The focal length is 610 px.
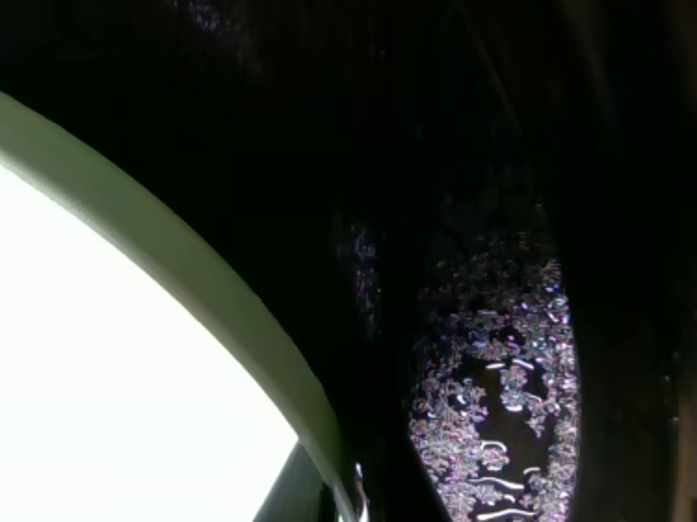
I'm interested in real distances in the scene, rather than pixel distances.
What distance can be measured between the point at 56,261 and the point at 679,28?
97mm

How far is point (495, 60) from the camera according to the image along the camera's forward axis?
7.3cm

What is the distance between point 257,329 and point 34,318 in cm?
5.1

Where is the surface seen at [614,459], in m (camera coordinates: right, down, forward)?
(0.043, 0.032, 0.099)

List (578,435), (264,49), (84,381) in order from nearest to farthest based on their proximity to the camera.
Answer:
(264,49)
(578,435)
(84,381)

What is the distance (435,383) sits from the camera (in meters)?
0.099

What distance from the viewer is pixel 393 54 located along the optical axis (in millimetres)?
75

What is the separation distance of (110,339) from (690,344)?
9.6 centimetres

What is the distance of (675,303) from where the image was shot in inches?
3.25

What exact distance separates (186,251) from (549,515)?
0.078 m

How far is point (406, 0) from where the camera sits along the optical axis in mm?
71

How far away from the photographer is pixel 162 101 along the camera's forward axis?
0.085 metres

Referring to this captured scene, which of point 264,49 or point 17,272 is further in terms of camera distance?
point 17,272

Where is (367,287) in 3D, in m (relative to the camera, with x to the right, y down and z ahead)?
(0.003, 0.004, 0.092)

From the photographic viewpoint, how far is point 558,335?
0.090 meters

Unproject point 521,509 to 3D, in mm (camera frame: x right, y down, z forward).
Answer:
(31, 45, 109)

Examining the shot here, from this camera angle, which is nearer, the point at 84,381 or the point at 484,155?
the point at 484,155

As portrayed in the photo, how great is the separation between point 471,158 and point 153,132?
0.151 feet

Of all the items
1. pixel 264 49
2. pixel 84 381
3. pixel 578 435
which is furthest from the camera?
pixel 84 381

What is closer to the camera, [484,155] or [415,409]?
[484,155]

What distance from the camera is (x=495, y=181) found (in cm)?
8.0

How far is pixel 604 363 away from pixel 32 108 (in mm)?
95

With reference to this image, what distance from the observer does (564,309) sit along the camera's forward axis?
0.088m
